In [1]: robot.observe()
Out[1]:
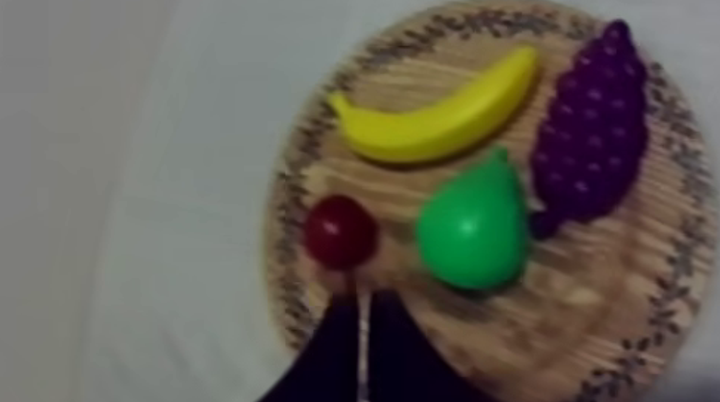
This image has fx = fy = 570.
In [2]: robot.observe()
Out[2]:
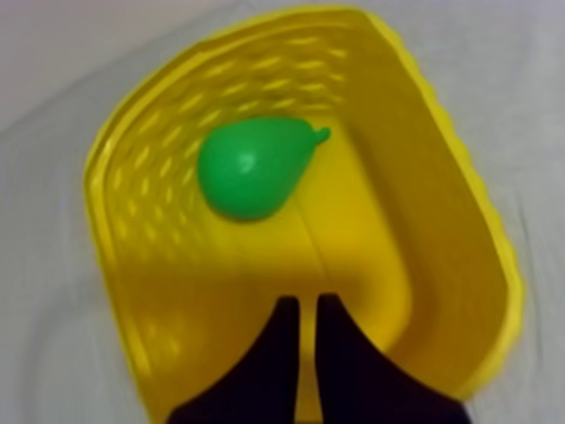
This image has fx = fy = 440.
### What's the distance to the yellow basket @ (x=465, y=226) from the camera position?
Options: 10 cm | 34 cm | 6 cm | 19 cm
19 cm

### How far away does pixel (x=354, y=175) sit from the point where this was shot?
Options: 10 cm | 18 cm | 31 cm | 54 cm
31 cm

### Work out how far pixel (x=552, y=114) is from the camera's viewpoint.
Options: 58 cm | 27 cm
27 cm

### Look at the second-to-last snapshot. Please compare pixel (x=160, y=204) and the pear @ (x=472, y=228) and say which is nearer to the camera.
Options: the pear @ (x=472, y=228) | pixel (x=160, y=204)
the pear @ (x=472, y=228)

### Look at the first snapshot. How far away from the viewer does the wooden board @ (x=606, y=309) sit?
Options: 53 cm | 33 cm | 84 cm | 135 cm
33 cm

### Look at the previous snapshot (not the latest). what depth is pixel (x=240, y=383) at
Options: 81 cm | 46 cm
46 cm

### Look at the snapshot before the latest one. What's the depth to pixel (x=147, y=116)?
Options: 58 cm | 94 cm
58 cm

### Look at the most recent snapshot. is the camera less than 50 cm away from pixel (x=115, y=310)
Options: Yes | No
Yes

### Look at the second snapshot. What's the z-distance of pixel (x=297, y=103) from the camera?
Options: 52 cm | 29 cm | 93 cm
29 cm

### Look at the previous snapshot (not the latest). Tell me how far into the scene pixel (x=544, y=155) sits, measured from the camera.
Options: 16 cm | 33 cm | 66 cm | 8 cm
33 cm

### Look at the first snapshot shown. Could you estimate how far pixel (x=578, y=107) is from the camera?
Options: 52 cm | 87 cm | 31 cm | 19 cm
31 cm

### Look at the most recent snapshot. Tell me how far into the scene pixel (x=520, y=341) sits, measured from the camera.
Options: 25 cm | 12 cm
25 cm

